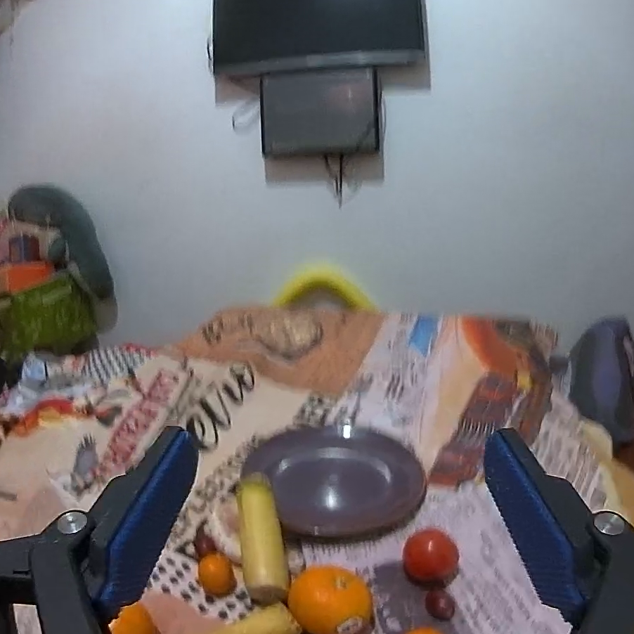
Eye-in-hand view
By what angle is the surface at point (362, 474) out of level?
3 deg
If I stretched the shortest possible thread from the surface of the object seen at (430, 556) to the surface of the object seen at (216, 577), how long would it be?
14.0 cm
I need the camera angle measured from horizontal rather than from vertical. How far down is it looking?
19 deg
